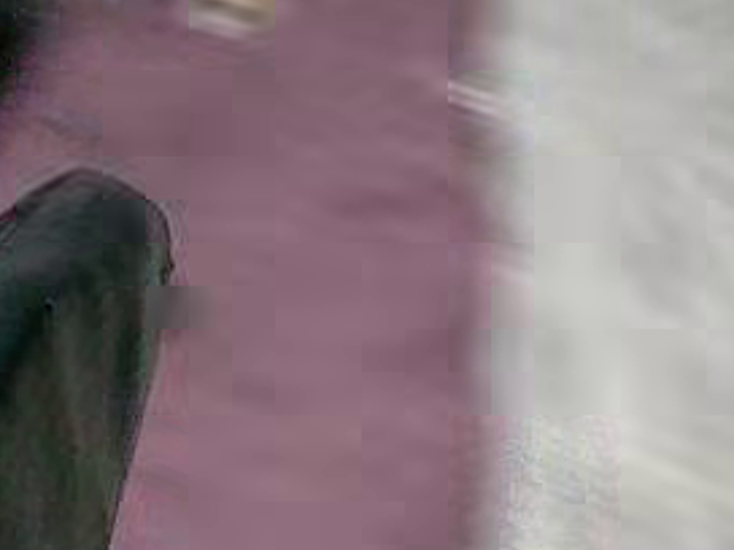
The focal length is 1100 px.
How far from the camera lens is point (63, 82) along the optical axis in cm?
98.4

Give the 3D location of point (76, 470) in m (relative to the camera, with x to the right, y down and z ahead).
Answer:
(-0.021, 0.014, 0.082)

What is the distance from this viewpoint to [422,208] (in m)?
0.726

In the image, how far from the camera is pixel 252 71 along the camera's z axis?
3.024 ft

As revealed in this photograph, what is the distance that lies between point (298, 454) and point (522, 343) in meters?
0.144

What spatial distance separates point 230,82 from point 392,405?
0.416 metres

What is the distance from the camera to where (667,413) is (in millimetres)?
566

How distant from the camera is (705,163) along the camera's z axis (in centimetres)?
73.0

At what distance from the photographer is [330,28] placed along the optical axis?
3.114 feet

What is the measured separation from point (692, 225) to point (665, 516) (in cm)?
22.6

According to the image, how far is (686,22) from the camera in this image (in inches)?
34.83

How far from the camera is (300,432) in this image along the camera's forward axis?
0.595 m

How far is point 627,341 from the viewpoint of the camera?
0.615 m

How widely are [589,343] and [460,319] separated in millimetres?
75

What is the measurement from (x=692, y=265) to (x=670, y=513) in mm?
184

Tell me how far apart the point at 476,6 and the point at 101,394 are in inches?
35.07

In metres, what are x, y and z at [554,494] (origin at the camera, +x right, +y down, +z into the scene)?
(0.092, 0.107, 0.544)

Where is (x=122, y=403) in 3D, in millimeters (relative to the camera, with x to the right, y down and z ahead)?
(-20, 10, 92)
